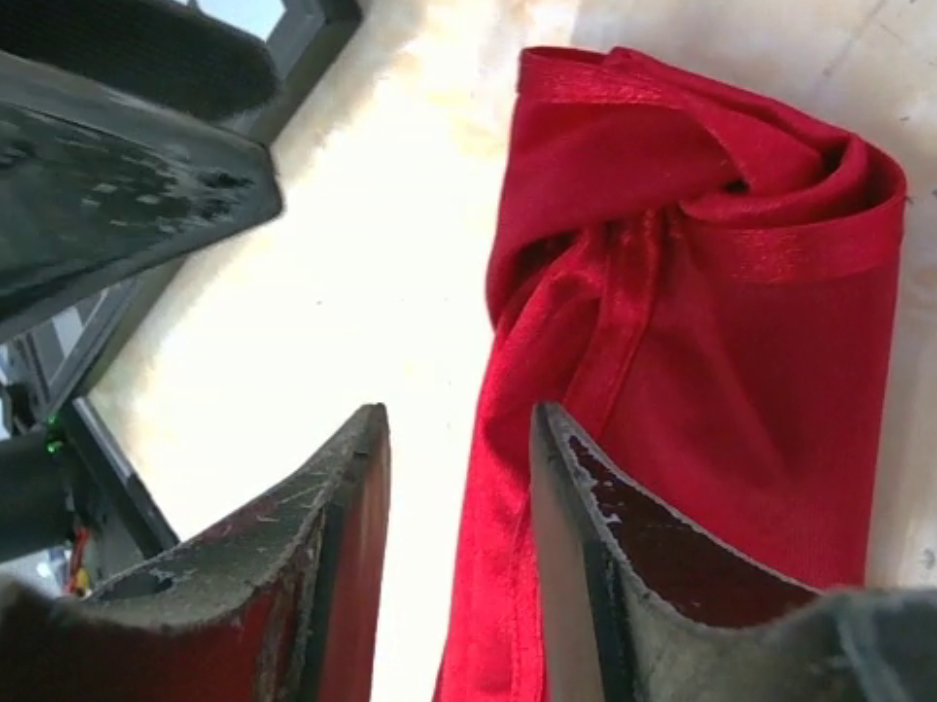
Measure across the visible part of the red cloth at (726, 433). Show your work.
True size ≈ 7.3 cm
Edge pixels: (480, 399), (875, 454)
Size in the image = √((875 − 480)² + (454 − 399)²) = 399 px
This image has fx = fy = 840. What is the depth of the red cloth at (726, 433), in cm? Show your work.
Depth = focal length × true size / size in the image = 840 × 7.3 / 399 = 15.4 cm
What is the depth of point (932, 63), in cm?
12.9
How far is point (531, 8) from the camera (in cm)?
18.5
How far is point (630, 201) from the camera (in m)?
0.146
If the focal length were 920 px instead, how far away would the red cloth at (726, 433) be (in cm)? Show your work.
Depth = focal length × true size / size in the image = 920 × 7.3 / 399 = 16.8 cm
